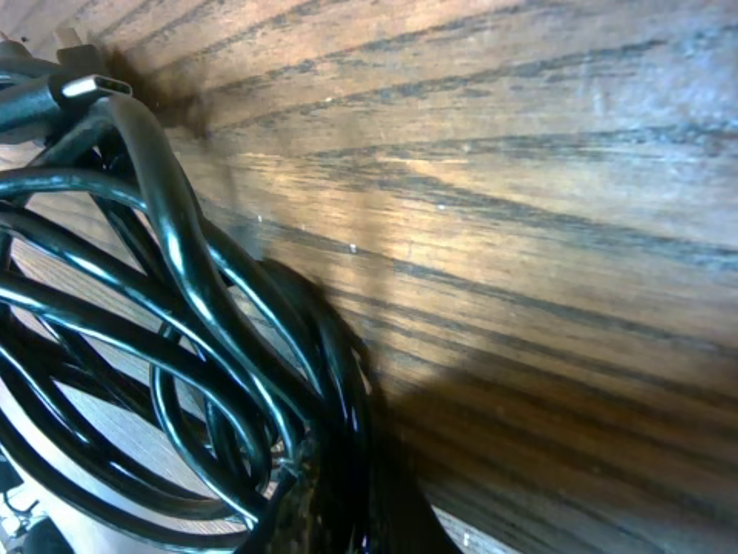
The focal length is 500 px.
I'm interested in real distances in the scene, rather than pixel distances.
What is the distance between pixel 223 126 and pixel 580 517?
0.089 metres

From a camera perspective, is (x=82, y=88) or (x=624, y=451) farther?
(x=82, y=88)

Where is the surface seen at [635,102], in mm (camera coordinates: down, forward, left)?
(-17, 50, -27)

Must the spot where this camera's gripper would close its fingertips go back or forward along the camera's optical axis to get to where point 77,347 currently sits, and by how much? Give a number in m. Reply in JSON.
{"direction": "forward", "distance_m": 0.021}

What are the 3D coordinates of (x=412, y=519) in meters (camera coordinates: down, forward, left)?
(0.030, 0.062, -0.005)

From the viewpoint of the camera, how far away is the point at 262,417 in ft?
0.304

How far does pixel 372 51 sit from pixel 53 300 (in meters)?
0.066

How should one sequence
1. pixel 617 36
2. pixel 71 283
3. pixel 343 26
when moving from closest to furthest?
1. pixel 617 36
2. pixel 343 26
3. pixel 71 283

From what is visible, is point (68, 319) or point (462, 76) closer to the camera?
point (462, 76)

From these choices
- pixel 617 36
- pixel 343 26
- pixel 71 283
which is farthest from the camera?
pixel 71 283

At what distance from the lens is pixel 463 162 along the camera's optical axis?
0.211ft

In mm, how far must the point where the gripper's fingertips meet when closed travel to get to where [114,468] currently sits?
64

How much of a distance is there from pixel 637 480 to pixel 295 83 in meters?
0.074

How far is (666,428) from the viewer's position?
5.9 centimetres

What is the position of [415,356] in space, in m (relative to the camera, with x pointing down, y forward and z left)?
(0.013, 0.082, -0.008)

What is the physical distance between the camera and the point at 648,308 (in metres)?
0.056

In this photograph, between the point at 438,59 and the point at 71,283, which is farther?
the point at 71,283

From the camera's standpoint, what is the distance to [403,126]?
0.225 ft

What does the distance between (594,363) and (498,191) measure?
0.081 ft

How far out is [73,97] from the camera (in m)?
0.084

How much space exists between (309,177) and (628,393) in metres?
0.057

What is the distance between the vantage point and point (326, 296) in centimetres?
9.2

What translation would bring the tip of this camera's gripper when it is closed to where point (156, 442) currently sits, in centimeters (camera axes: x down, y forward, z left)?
(2.6, 8.6, 7.7)

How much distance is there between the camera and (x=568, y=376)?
0.214 feet

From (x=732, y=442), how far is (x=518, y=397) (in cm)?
2.5

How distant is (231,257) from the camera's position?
81 millimetres

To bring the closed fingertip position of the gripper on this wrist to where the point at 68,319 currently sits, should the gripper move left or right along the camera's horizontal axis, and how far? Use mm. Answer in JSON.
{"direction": "left", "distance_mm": 49}
